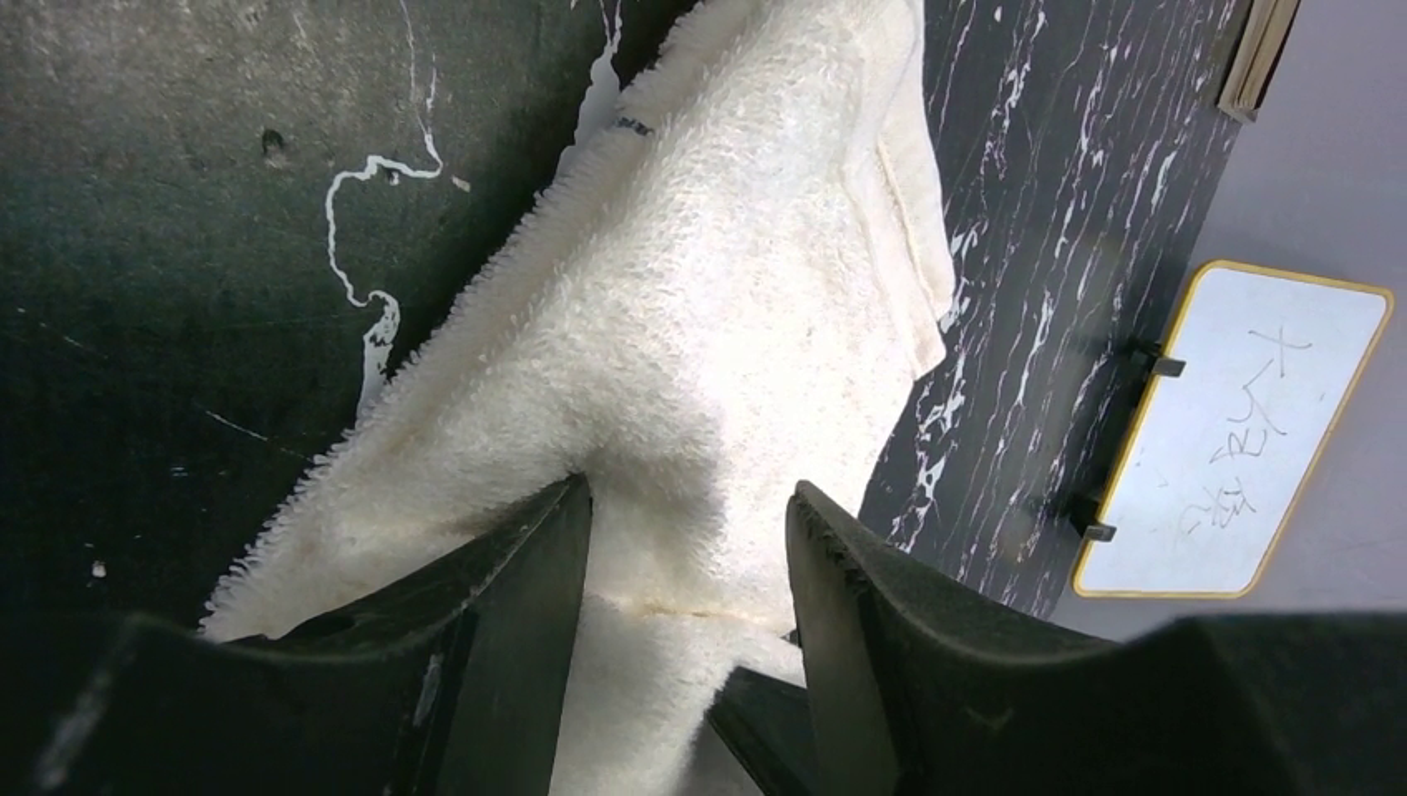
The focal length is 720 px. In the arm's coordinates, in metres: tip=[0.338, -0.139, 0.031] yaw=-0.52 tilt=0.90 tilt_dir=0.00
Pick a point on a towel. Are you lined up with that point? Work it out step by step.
Towel: at (686, 344)
Going straight down, the gripper lands at: (673, 491)
Error right in the picture ~ 0.002 m
Error up in the picture ~ 0.033 m
Picture right, in the arm's axes = (cos(yaw), sin(yaw)) = (cos(-0.52), sin(-0.52)) = (0.868, -0.497)
Picture up, in the arm's axes = (-sin(yaw), cos(yaw)) = (0.497, 0.868)
Move = error right * picture right + error up * picture up = 0.002 * (0.868, -0.497) + 0.033 * (0.497, 0.868) = (0.018, 0.028) m
Goal = tip + move = (0.338, -0.139) + (0.018, 0.028) = (0.356, -0.111) m
Distance to move = sqrt(0.018**2 + 0.028**2) = 0.033 m
Lined up (within 0.02 m)? 0.033 >= 0.02, so no
